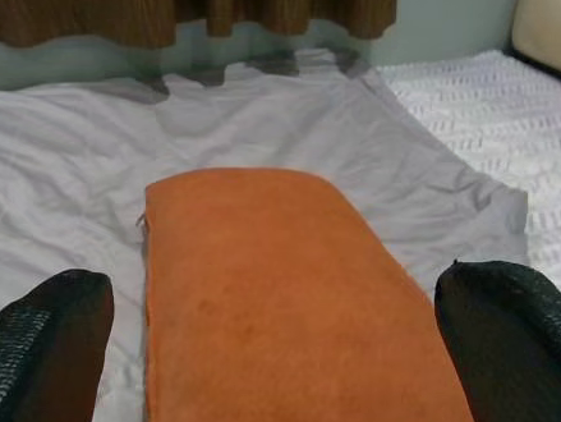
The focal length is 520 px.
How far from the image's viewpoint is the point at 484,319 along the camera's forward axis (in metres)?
0.087

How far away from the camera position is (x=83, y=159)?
2.397 feet

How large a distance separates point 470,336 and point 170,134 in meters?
0.749

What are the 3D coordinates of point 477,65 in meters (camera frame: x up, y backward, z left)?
(0.306, -1.152, -0.415)

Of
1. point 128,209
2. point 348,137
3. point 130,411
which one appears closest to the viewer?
point 130,411

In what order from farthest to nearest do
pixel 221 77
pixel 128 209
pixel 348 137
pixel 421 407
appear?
pixel 221 77 → pixel 348 137 → pixel 128 209 → pixel 421 407

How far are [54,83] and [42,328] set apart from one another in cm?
96.8

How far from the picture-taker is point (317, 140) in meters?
0.803

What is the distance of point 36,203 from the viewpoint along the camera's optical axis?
62.8 centimetres

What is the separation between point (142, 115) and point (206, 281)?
0.558 meters

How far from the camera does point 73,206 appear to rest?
63.3cm

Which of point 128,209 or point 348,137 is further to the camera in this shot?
point 348,137

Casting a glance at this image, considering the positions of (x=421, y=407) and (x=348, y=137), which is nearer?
(x=421, y=407)

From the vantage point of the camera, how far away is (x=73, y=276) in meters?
0.091

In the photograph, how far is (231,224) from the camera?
428 millimetres

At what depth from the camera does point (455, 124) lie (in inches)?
35.81

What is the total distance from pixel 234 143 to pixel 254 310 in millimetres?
496

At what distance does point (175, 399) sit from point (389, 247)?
365 millimetres

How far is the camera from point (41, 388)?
6.3 cm

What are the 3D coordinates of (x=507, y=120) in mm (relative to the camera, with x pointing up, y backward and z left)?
(151, -918, -384)

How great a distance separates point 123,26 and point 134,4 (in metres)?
0.044

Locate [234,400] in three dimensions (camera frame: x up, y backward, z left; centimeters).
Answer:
(-9.6, -25.5, 2.3)

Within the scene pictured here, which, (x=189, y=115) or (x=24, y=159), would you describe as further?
(x=189, y=115)
